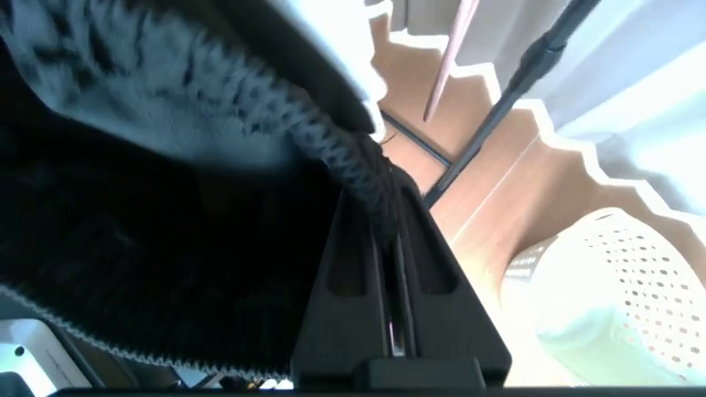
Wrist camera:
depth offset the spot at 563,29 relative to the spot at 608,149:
-28.7in
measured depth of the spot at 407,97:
48.6in
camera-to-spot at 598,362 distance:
36.6in
